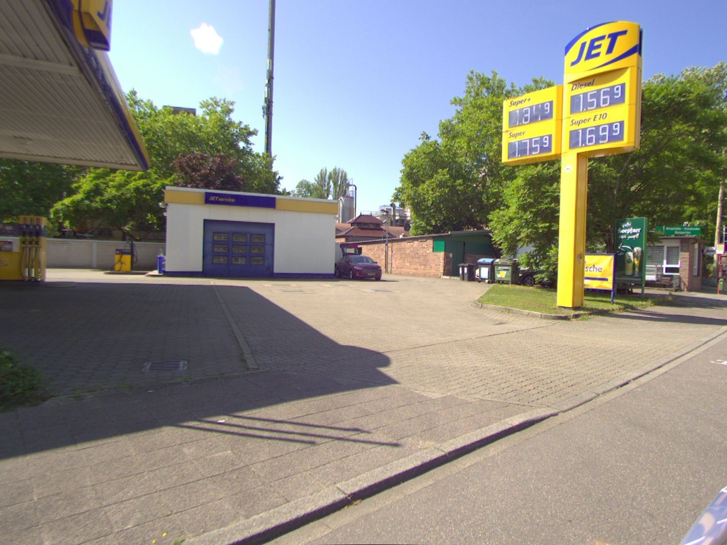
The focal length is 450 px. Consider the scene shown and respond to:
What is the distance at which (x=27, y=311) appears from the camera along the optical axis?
9.09 metres

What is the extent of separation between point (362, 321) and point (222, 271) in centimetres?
1637

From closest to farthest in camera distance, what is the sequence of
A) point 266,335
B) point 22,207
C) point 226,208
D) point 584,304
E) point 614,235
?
point 266,335
point 584,304
point 614,235
point 226,208
point 22,207

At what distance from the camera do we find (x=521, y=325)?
10712mm

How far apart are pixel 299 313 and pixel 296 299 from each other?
3.41 m

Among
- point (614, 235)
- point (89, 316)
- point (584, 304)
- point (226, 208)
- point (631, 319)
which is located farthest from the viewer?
point (226, 208)

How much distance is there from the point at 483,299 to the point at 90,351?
11387 mm

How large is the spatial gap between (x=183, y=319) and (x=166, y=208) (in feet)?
52.3

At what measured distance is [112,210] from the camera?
119 ft

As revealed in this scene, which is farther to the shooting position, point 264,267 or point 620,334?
point 264,267

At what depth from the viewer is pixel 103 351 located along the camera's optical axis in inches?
250

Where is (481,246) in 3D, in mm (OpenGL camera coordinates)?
(9693, 2072, -36657)

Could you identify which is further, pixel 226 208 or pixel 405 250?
pixel 405 250

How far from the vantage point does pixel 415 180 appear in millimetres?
39336

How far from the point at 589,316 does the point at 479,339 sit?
5.44 m

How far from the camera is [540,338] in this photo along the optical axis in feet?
29.4

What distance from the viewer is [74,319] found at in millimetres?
8728

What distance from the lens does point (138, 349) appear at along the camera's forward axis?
21.9 ft

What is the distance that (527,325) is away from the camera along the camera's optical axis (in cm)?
1070

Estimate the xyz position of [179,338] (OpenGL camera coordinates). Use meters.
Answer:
(-3.04, -1.04, -7.54)

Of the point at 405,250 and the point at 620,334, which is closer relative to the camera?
the point at 620,334

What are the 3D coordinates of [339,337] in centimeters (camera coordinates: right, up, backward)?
(-43, -113, -823)

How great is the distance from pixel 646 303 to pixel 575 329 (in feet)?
26.9
